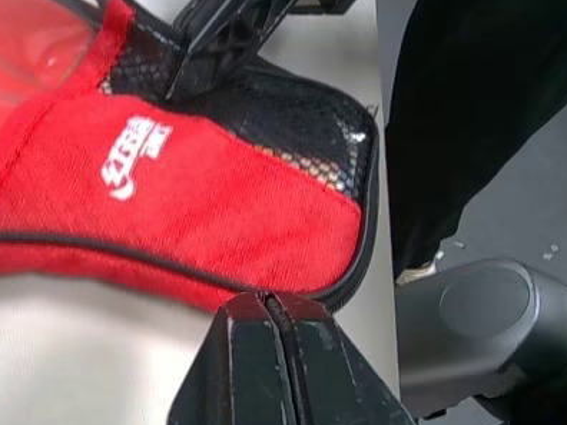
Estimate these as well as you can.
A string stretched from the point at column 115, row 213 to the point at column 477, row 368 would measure 0.287 m.
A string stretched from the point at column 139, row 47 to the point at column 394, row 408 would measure 0.169 m.
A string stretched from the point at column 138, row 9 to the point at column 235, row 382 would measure 0.170 m.
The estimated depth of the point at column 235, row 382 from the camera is 0.065 m.
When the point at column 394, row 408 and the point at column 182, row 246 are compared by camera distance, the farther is the point at column 182, row 246.
